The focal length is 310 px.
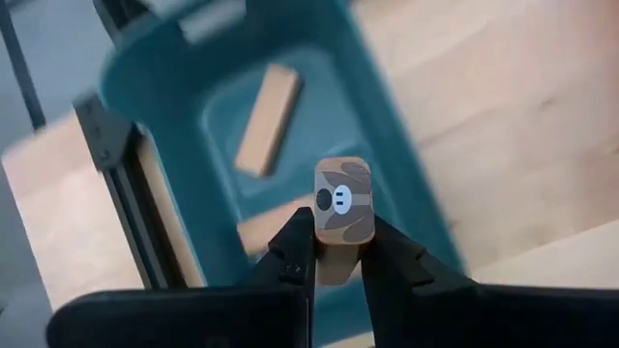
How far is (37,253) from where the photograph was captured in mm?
282

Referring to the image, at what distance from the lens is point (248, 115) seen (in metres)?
0.24

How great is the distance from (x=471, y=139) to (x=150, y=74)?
0.704 feet

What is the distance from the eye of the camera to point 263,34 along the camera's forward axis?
8.34 inches

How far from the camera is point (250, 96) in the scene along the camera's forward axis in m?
0.24

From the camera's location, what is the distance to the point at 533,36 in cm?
20.2

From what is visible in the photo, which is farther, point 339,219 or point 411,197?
point 411,197

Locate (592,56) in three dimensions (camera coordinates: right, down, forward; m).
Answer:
(0.176, -0.076, 0.195)

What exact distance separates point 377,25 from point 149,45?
0.15 meters

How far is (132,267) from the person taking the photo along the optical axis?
10.26 inches

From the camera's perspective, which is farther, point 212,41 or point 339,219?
point 212,41

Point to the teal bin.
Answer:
(387, 127)

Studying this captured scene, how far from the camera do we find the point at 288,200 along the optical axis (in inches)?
9.18

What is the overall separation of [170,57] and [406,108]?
0.16 metres

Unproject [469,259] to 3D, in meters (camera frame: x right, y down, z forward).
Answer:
(0.105, 0.055, 0.208)

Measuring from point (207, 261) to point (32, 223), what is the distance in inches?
8.01

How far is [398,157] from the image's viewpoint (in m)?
0.19

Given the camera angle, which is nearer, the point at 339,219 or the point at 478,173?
the point at 339,219

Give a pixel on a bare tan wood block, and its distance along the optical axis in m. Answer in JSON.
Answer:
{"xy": [343, 207], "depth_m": 0.082}
